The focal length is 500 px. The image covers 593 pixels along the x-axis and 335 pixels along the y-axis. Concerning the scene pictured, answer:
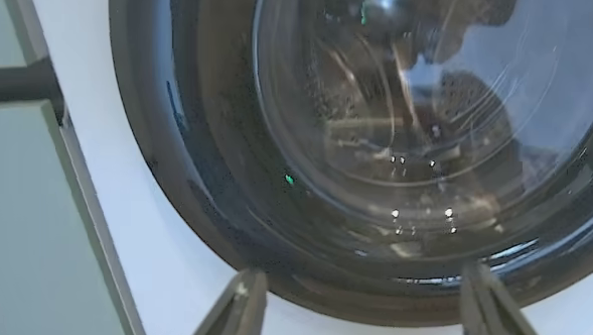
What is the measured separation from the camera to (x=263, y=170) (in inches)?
17.47

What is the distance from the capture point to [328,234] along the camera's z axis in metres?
0.46

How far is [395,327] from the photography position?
48.0cm

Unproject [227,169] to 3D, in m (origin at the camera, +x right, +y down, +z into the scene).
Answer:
(-0.057, 0.002, 0.432)

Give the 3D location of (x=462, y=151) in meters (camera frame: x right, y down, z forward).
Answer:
(0.157, -0.016, 0.455)

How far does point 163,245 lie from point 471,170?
302 mm

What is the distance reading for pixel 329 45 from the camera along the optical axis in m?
0.42

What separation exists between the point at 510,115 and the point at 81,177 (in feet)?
1.27

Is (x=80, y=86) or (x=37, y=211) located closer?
(x=80, y=86)

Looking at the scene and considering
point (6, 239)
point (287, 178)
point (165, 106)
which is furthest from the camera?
point (6, 239)

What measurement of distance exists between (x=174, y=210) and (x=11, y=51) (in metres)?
0.17

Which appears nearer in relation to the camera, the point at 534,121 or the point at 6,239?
the point at 534,121

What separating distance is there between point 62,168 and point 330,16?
264 mm

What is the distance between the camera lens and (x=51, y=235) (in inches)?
19.58

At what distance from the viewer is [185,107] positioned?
15.97 inches

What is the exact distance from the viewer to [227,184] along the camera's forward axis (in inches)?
17.14

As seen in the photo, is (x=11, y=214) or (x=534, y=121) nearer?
(x=534, y=121)

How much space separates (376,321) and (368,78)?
0.24 meters

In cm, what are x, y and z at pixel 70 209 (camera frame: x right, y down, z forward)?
(-20.3, 4.0, 48.2)

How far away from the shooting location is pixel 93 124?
0.43m

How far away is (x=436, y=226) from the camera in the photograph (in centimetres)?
46.5

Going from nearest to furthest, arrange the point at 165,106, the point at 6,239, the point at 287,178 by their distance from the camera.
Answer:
the point at 165,106 → the point at 287,178 → the point at 6,239

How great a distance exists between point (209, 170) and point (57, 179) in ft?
0.47
